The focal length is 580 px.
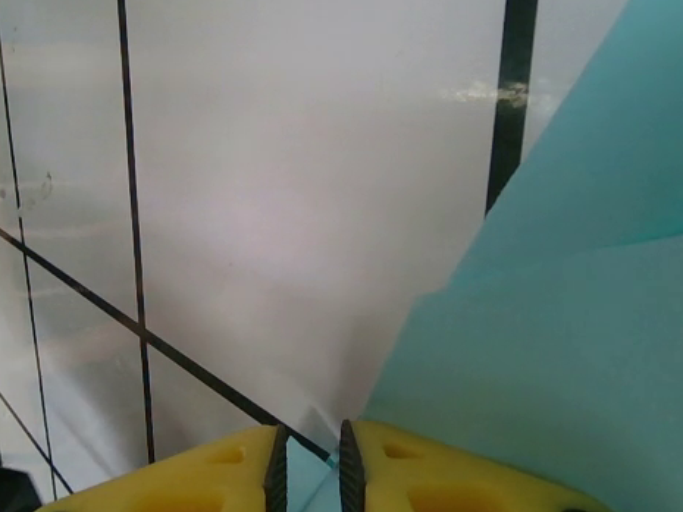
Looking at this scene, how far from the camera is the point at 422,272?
0.273 feet

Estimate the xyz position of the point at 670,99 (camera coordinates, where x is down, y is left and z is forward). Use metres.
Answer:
(-0.015, -0.032, 0.057)

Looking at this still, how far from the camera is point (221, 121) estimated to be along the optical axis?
0.361ft

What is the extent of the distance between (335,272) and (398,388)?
0.021 meters

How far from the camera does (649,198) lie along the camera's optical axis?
0.060 m

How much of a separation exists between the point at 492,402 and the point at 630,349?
19mm

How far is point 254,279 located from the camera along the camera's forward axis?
0.368ft

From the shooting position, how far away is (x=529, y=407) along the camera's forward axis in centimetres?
7.3

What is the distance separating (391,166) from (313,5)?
1.12 inches

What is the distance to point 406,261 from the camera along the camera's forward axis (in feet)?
0.278

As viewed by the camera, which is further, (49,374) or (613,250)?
(49,374)

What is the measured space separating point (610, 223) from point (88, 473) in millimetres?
212

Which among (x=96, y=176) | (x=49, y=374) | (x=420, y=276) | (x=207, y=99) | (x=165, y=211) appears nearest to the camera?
(x=420, y=276)

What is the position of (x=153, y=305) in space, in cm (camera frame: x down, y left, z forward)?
(1.3, 4.8, 14.6)

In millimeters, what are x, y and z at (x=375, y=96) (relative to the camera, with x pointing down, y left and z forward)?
(-23, -5, 82)

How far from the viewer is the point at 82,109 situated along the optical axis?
15.5 centimetres

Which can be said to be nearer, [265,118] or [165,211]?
[265,118]

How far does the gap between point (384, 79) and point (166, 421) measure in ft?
0.371

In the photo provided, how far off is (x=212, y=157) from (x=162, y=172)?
22mm

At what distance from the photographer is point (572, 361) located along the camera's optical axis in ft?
0.225

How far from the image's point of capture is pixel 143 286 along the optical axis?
5.84 inches

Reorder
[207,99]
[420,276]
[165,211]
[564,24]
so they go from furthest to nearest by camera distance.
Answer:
[165,211]
[207,99]
[420,276]
[564,24]

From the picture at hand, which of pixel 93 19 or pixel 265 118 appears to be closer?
pixel 265 118
